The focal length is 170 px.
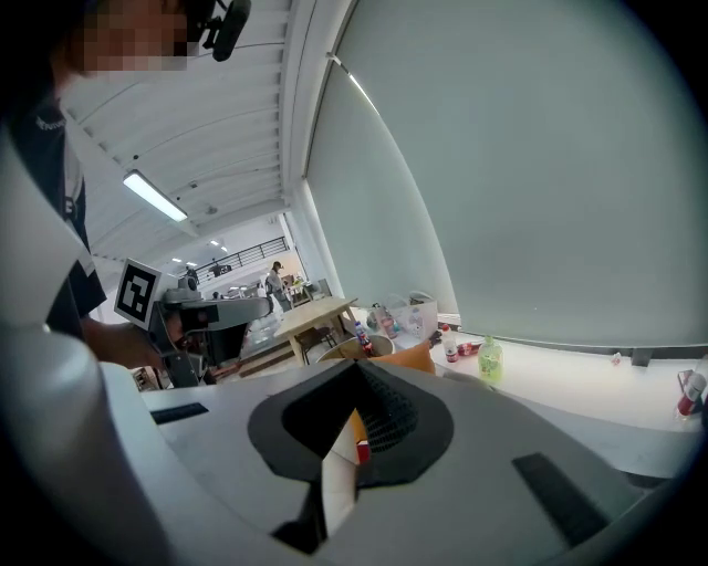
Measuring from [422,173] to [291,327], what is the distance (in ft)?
4.704

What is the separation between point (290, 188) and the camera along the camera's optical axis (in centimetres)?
260.3

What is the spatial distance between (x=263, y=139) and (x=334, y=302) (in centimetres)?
221.1

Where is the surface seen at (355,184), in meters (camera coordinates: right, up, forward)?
(0.012, 0.772, 1.275)

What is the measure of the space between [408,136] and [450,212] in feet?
1.386

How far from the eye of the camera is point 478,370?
59.3cm

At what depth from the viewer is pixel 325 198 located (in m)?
1.895

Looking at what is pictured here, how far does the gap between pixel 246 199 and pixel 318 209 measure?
5.358ft

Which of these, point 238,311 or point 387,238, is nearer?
point 238,311

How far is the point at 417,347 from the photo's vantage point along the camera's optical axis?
0.634 meters

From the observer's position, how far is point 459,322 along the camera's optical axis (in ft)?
3.026

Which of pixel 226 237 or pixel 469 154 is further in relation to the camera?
pixel 226 237

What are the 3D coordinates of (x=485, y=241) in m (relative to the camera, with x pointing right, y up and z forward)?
(0.514, 0.141, 0.551)

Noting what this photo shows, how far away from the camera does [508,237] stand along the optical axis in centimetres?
46.2

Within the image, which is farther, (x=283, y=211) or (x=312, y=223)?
(x=283, y=211)

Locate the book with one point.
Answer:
[360, 436]

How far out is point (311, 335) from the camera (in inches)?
73.10

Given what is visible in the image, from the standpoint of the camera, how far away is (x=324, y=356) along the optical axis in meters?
1.289
